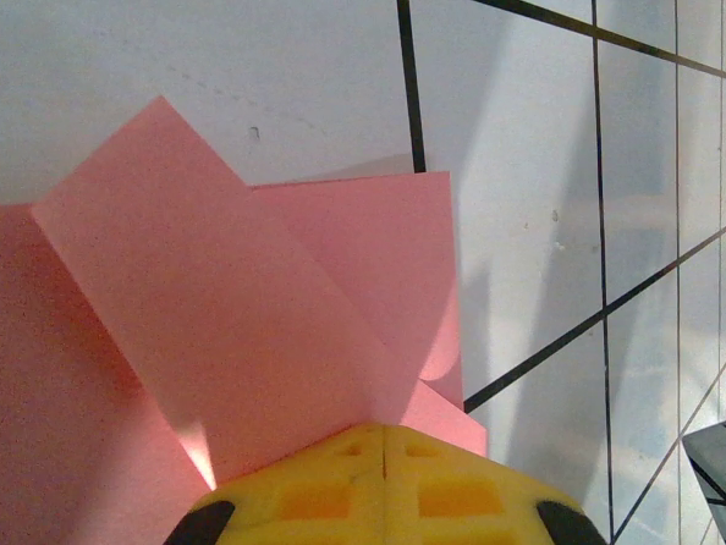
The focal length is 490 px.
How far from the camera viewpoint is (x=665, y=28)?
217 millimetres

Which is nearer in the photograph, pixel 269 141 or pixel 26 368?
pixel 26 368

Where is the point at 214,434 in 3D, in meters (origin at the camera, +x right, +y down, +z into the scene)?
(-0.021, 0.023, 0.069)

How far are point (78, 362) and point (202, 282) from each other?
0.018m

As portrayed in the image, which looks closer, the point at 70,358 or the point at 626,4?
the point at 70,358

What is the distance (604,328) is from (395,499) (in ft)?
0.478

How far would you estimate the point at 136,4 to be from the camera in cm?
6.4

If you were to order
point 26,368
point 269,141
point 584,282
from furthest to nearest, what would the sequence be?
point 584,282 > point 269,141 > point 26,368

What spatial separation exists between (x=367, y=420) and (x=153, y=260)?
4.8 centimetres

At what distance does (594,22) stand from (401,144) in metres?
0.112

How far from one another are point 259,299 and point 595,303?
0.470 feet

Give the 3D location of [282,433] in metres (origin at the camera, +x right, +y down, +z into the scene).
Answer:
(-0.013, 0.025, 0.076)

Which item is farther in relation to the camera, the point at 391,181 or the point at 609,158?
the point at 609,158

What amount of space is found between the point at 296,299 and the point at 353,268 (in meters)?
0.017

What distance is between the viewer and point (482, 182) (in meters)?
0.121

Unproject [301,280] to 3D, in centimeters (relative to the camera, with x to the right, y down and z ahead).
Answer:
(-1.0, 0.1, 7.8)

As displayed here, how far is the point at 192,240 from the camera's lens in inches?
2.59

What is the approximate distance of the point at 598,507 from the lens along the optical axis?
0.611 feet

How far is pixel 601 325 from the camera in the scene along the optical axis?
179 mm

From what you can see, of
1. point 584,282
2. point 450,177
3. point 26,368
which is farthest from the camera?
point 584,282

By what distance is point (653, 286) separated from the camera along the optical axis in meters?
0.220

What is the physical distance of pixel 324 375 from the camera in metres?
0.081

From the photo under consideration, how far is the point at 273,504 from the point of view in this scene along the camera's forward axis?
0.066 m
